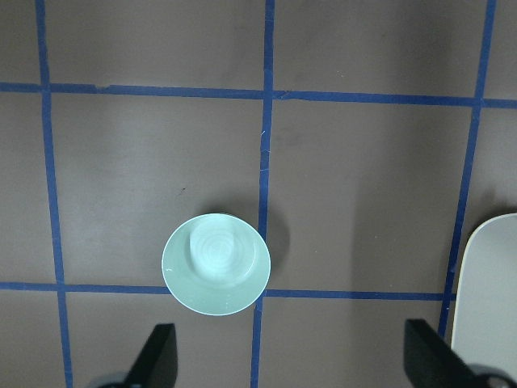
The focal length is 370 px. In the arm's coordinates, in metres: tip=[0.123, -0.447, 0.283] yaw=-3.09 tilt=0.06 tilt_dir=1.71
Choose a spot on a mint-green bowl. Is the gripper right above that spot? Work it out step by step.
Mint-green bowl: pixel (216, 262)
Spot straight below the gripper: (269, 206)
Error right in the picture ≈ -0.066 m
Error up in the picture ≈ -0.068 m
Picture right, in the arm's axes = (cos(yaw), sin(yaw)) = (cos(-3.09), sin(-3.09)) = (-0.999, -0.052)
Picture up, in the arm's axes = (-sin(yaw), cos(yaw)) = (0.052, -0.999)
Move = error right × picture right + error up × picture up = -0.066 × (-0.999, -0.052) + (-0.068) × (0.052, -0.999) = (0.062, 0.071) m
Target = tip + move = (0.123, -0.447) + (0.062, 0.071) = (0.185, -0.376) m
Length of the move = √(0.062² + 0.071²) = 0.094 m
Lined up (within 0.02 m)? 0.094 ≥ 0.02, so no
